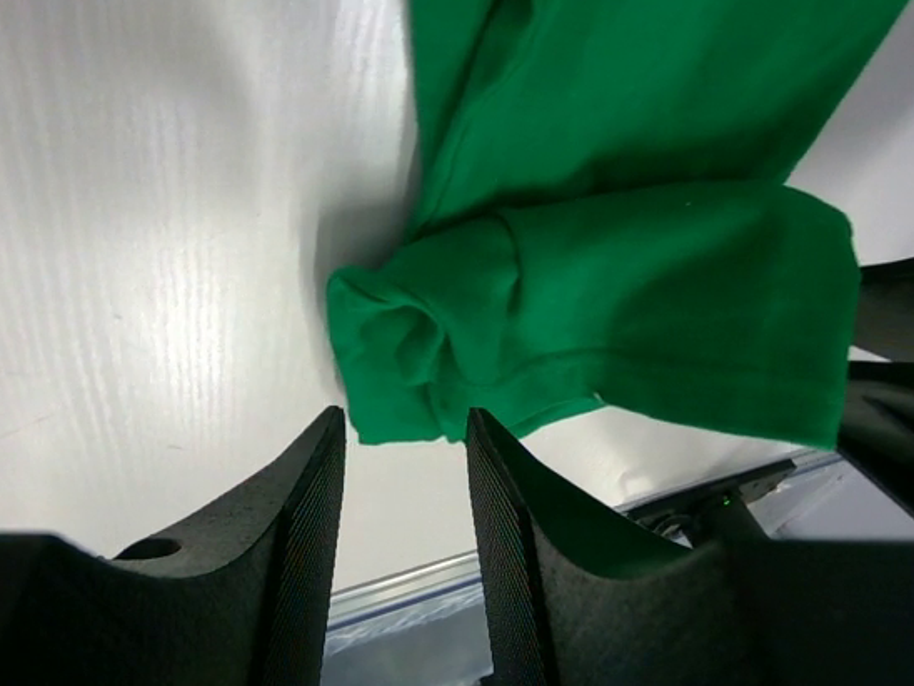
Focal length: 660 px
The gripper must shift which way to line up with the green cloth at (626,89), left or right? right
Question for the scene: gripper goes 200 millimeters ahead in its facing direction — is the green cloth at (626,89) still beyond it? no
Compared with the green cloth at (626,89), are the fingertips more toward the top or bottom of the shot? bottom
